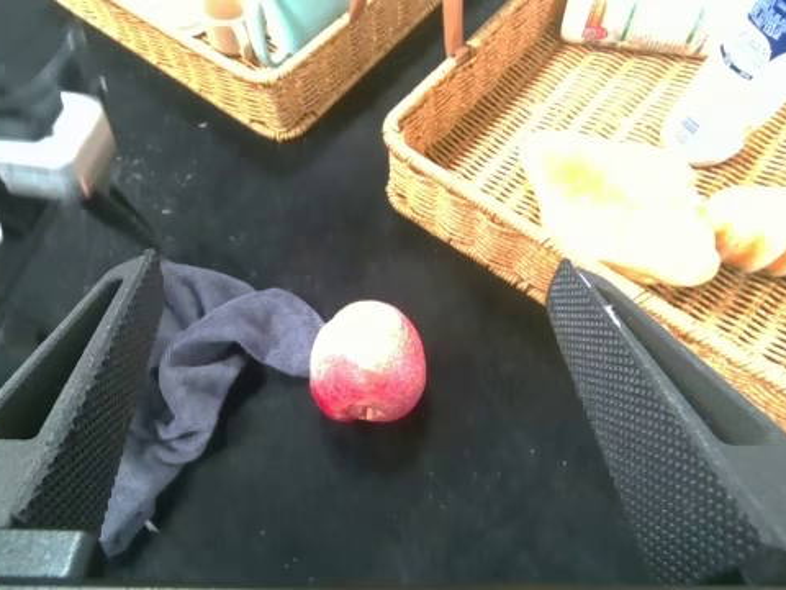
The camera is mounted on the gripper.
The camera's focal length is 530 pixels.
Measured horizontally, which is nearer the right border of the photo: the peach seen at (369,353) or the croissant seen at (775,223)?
The croissant
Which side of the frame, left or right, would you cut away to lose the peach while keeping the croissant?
Left
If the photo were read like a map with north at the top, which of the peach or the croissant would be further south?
The peach
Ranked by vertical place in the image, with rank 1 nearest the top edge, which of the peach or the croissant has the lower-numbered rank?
The croissant
